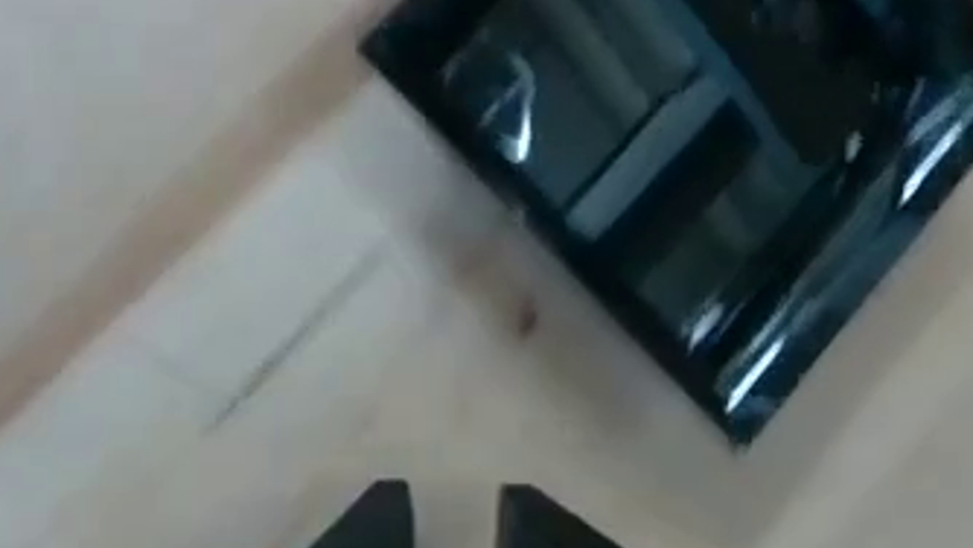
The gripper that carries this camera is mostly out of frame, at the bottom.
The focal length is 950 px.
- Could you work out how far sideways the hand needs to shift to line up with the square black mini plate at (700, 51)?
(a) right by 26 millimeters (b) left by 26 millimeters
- (a) right by 26 millimeters
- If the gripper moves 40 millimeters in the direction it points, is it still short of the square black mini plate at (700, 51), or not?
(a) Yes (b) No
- (b) No
